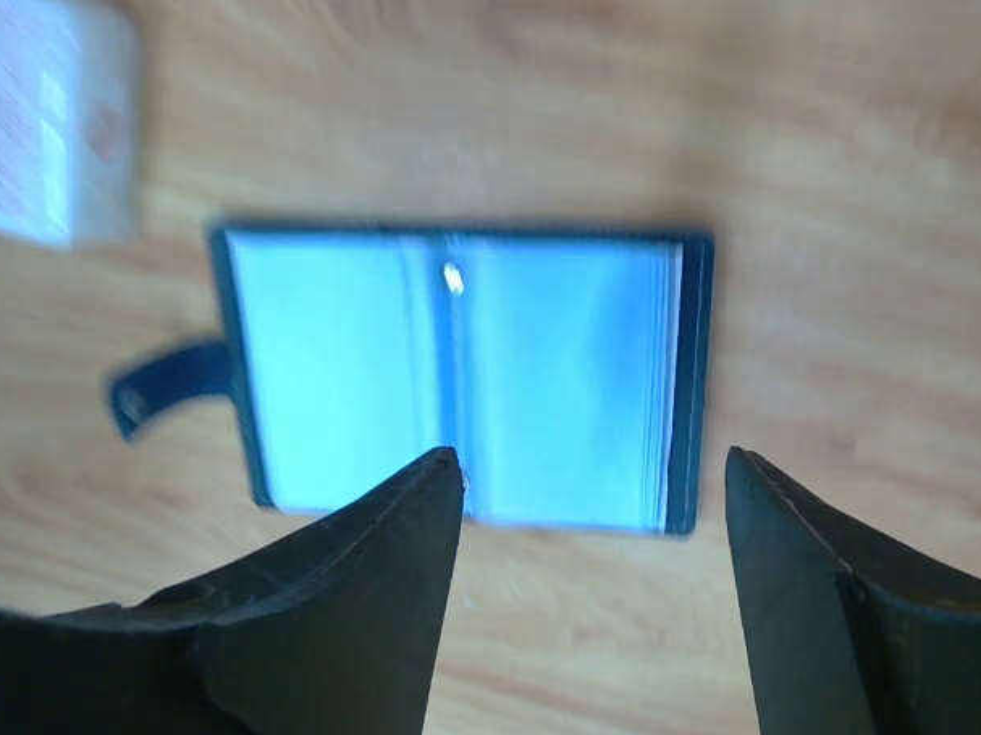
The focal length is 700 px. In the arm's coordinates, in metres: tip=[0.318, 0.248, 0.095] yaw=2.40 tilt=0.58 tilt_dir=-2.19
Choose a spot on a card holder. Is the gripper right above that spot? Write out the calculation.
Card holder: pixel (501, 343)
Where the gripper would land: (595, 372)
Error right in the picture ≈ -0.030 m
Error up in the picture ≈ 0.009 m
Picture right, in the arm's axes = (cos(yaw), sin(yaw)) = (cos(2.40), sin(2.40)) = (-0.737, 0.675)
Picture up, in the arm's axes = (-sin(yaw), cos(yaw)) = (-0.675, -0.737)
Move = error right × picture right + error up × picture up = -0.030 × (-0.737, 0.675) + 0.009 × (-0.675, -0.737) = (0.016, -0.027) m
Target = tip + move = (0.318, 0.248) + (0.016, -0.027) = (0.334, 0.221) m
Length of the move = √(0.016² + (-0.027)²) = 0.031 m
Lined up (within 0.02 m)? 0.031 ≥ 0.02, so no
